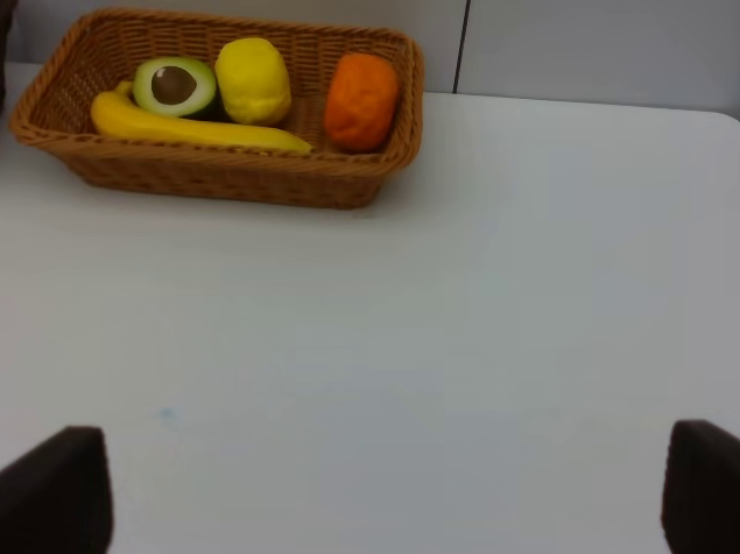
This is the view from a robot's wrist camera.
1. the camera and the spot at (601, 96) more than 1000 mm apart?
no
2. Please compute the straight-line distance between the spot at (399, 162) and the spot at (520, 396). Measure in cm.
18.1 cm
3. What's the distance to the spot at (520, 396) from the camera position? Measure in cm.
44.6 cm
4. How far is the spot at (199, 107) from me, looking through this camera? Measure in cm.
55.9 cm
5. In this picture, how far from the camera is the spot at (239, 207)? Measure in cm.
55.7 cm
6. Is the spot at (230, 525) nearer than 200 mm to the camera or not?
no
